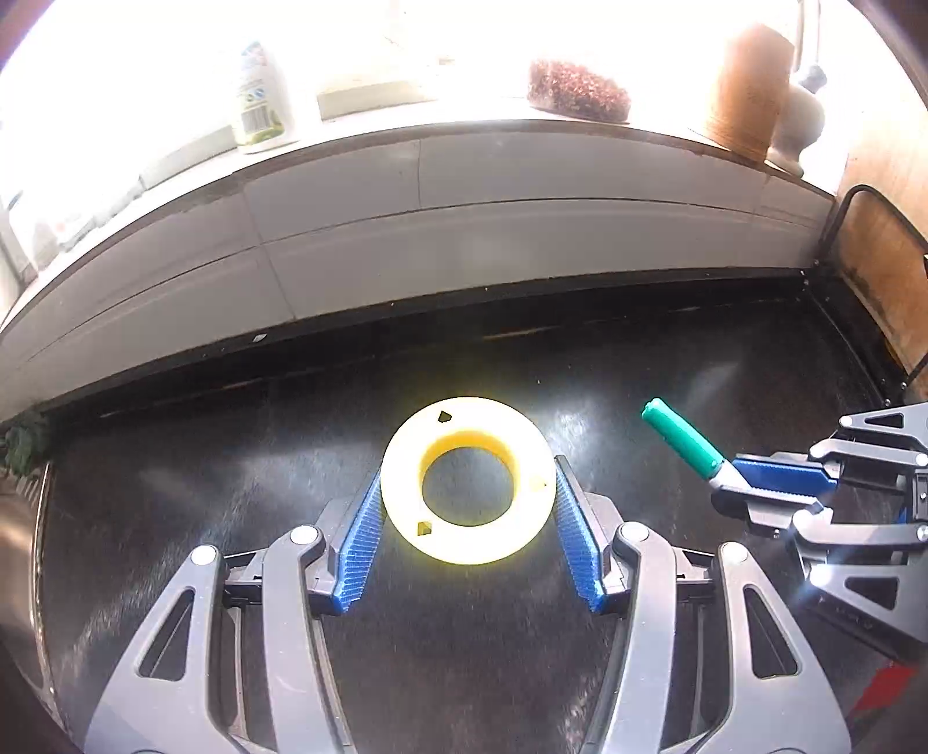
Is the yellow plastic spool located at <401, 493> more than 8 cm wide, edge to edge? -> Nope
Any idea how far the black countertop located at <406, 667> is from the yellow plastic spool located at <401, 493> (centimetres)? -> 14.0
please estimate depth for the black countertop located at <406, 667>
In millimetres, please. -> 152
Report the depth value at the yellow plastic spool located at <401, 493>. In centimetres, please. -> 10.6
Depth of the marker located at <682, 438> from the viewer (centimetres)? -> 13.8
